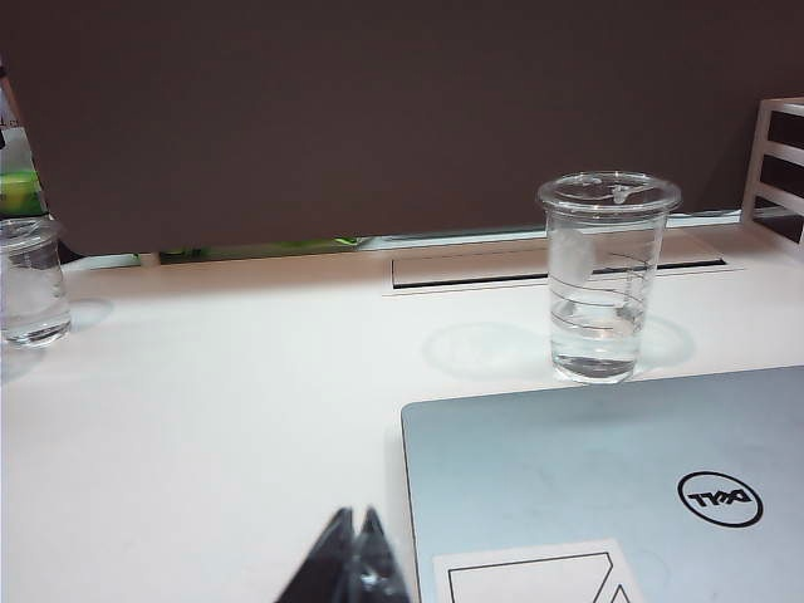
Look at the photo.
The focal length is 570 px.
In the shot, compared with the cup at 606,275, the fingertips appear lower.
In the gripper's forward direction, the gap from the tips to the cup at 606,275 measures 29 centimeters.
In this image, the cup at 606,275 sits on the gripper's right.
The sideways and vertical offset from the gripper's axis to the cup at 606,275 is 14 centimeters to the right and 10 centimeters down.
